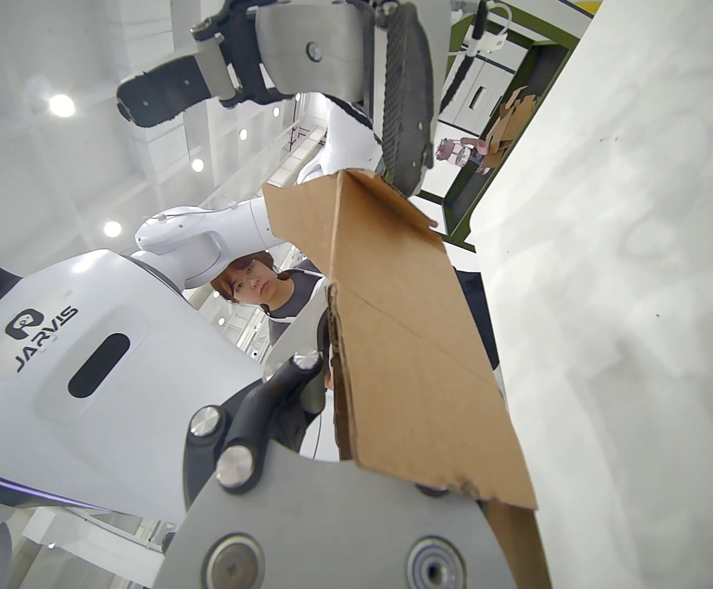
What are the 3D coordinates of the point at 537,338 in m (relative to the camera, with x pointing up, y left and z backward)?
(-0.068, -0.215, -0.296)

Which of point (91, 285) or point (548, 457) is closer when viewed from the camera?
point (548, 457)

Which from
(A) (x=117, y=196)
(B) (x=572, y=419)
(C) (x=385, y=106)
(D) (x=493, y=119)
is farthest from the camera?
(A) (x=117, y=196)

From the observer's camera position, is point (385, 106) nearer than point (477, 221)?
Yes

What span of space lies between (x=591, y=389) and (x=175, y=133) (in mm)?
5620

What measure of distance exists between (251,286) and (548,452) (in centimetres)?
80.4

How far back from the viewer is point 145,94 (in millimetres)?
113

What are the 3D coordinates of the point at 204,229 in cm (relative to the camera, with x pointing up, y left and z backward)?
(8.5, 24.6, -43.8)

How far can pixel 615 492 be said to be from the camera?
16.9 centimetres

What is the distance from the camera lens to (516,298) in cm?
35.1

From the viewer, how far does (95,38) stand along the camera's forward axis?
9.761 feet

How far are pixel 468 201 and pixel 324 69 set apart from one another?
93.6 centimetres

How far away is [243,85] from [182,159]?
5.526 metres

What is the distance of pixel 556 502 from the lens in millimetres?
210

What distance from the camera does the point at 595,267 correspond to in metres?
0.249

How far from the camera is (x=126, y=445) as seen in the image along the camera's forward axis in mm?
249

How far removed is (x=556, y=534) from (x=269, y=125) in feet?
23.958

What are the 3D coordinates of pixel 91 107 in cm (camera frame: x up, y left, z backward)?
(228.2, 346.2, -319.8)

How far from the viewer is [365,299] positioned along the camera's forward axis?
80mm

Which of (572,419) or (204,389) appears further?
(204,389)

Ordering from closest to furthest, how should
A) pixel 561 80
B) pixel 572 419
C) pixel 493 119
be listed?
pixel 572 419
pixel 561 80
pixel 493 119

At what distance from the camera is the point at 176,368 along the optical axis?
0.302 meters

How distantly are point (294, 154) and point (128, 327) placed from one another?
24.008 feet
